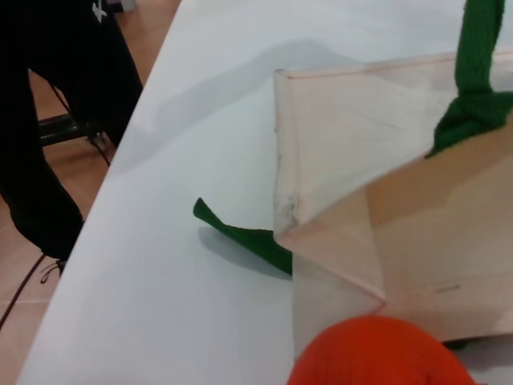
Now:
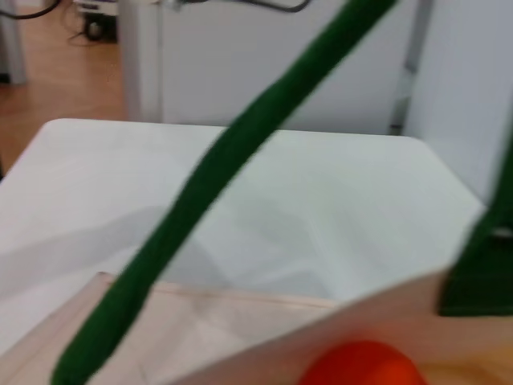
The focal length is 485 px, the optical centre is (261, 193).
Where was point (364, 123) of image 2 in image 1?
out of view
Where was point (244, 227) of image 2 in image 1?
[414, 48]
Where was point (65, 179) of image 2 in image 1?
[217, 40]
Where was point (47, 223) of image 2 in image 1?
[215, 76]
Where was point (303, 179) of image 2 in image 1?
out of view
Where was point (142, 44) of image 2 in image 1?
out of view
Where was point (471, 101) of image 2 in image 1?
out of view
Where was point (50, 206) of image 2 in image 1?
[212, 63]
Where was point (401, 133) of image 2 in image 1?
out of view
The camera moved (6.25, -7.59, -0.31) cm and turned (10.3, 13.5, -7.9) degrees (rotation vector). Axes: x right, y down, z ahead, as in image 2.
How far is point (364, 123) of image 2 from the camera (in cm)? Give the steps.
Match in image 1: out of view, so can't triangulate
Depth by eye ≈ 83.2 cm
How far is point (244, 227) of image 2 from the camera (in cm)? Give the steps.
Match in image 1: (414, 48)
Lens distortion: small
Corrected for the turn = (414, 48) rotated by (-10.3, -13.5, 7.9) degrees = (303, 156)
Parallax in y = 156 - 227 = -71 px
Pixels from centre = 156 - 193 = -37 px
Depth = (focal length · move down - pixels from centre · move ahead) / parallax = (485 · (-7.59) - (-37) · (-0.31)) / (-71) = (-3681.15 - 11.47) / (-71) = -3692.62 / (-71) = 52.0 cm
